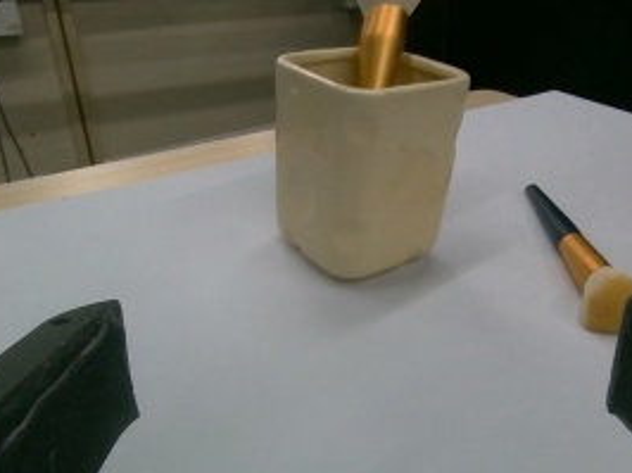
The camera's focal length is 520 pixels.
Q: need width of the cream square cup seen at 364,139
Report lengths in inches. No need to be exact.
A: 4 inches
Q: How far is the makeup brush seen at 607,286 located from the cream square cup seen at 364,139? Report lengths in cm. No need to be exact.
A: 15 centimetres
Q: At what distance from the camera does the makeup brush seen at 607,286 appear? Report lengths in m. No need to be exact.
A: 0.27 metres
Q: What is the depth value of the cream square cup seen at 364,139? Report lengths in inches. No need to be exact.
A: 9 inches
